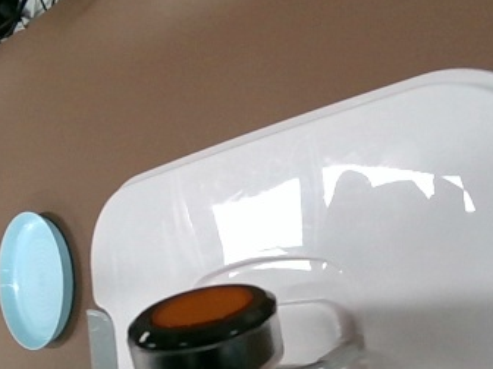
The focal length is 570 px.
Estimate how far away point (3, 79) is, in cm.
84.4
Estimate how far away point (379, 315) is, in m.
0.260
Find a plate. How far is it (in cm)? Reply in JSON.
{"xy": [35, 270], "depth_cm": 78.1}
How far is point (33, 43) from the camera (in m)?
0.784
